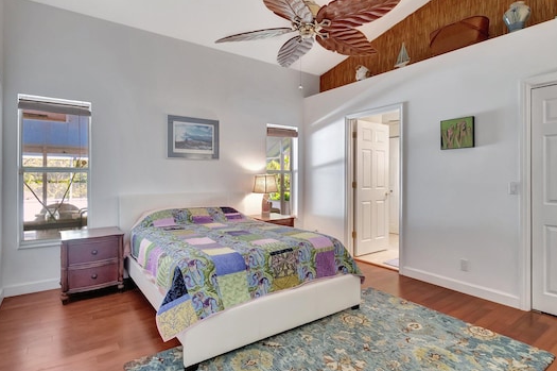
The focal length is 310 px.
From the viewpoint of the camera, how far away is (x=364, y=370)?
1948 mm

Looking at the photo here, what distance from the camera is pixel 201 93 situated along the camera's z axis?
4120mm

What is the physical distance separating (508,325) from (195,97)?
4.03m

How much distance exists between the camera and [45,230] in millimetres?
3317

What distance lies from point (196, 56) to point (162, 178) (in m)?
1.65

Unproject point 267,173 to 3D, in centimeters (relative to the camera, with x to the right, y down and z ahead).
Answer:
(-17, -19, 490)

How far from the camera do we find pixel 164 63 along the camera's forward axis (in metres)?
3.83

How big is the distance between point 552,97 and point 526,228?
3.76 feet

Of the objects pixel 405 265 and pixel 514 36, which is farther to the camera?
pixel 405 265

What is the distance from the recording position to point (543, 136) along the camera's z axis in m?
2.74

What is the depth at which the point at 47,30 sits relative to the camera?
10.3ft

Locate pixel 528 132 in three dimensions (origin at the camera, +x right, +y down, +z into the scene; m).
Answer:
(2.23, -0.47, 2.79)

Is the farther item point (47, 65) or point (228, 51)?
point (228, 51)

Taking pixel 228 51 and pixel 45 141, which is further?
pixel 228 51

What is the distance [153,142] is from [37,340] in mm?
2244

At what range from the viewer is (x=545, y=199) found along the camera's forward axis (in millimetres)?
2745

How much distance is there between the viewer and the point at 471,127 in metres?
3.11

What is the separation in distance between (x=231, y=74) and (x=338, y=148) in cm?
187

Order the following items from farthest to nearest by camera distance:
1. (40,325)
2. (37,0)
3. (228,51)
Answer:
(228,51) > (37,0) > (40,325)

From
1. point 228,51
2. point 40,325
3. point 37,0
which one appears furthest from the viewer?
point 228,51

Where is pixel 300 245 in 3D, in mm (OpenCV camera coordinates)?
(177, 477, 2525)

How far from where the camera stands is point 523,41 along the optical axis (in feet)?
9.10

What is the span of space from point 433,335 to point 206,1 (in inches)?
149
